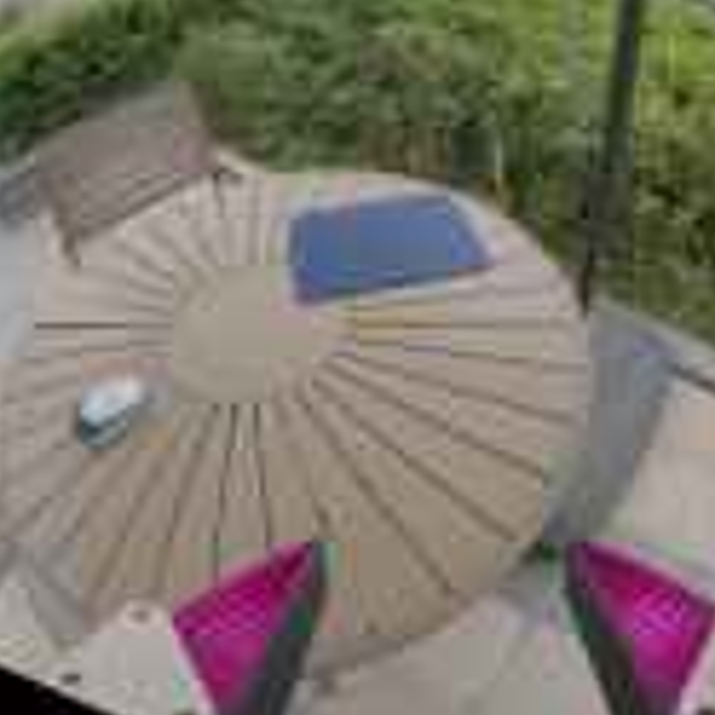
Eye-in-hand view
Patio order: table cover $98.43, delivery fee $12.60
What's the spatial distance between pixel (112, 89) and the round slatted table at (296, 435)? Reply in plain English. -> Close to 136.2 in.
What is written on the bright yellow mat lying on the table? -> The mat on the table is blue, not yellow, and no writing can be seen on it.
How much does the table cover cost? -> $98.43
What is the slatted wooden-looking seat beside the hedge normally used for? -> Sitting on
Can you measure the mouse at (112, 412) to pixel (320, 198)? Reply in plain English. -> 18.6 in or so.
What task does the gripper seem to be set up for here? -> Possibly moving the white and green object onto the blue mat
